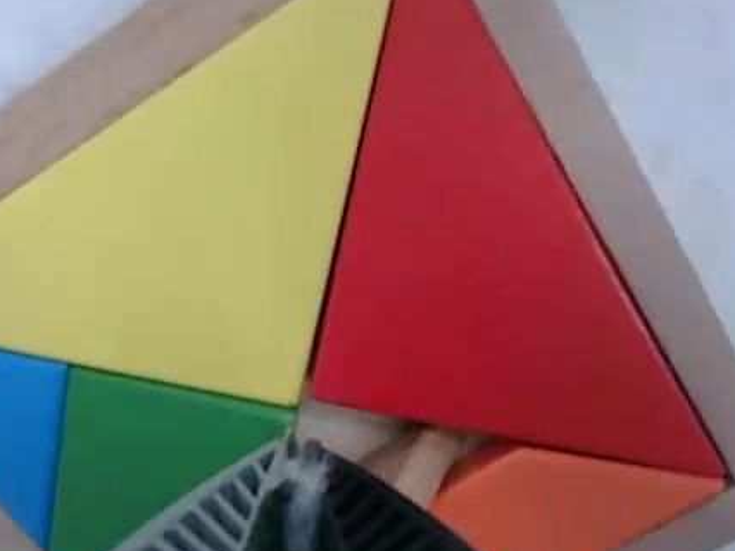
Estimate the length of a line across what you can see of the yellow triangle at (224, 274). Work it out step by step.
Physical size ≈ 4.7 cm
Edges: (119, 120), (300, 385)
Size in the image = √((300 − 119)² + (385 − 120)²) = 321 px
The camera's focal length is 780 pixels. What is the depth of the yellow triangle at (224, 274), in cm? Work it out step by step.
Distance = focal length × physical size ÷ size in the image = 780 × 4.7 ÷ 321 = 11.4 cm
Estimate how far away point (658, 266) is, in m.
0.121
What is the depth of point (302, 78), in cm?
10.9
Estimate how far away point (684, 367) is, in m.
0.124
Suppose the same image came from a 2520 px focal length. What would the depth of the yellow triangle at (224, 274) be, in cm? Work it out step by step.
Distance = focal length × physical size ÷ size in the image = 2520 × 4.7 ÷ 321 = 36.9 cm
